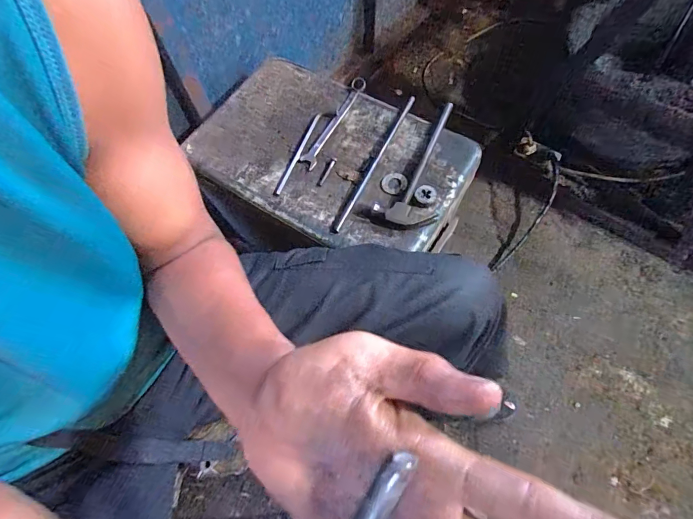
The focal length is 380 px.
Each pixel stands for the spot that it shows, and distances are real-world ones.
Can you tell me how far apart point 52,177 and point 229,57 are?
75.0cm

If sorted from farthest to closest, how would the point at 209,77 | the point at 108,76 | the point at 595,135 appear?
1. the point at 595,135
2. the point at 209,77
3. the point at 108,76

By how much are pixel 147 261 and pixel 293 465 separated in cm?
22.3

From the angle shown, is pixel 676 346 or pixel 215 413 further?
pixel 676 346

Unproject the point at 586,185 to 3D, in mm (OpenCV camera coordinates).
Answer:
(660, -203, 1037)

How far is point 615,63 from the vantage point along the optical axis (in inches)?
45.18

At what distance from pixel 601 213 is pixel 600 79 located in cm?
40.6

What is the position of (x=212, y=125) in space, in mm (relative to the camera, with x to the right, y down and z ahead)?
(-259, -258, 725)

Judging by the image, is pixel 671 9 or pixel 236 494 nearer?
pixel 236 494

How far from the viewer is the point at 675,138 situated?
3.082 ft

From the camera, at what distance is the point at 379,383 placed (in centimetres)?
16.8

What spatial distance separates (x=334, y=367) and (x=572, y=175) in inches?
44.19

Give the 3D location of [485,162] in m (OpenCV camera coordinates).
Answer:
(0.429, -0.301, 1.161)

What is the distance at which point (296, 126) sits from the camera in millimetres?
731

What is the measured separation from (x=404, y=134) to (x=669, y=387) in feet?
2.730

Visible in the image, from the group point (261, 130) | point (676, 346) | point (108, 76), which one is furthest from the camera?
point (676, 346)

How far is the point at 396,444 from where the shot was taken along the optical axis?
0.163m

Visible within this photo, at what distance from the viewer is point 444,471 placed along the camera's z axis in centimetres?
15.6

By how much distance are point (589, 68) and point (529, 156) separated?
1.202ft

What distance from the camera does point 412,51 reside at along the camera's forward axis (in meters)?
1.322

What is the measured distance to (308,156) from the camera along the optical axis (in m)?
0.691

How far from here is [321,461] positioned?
174 mm

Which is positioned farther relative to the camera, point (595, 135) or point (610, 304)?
point (595, 135)
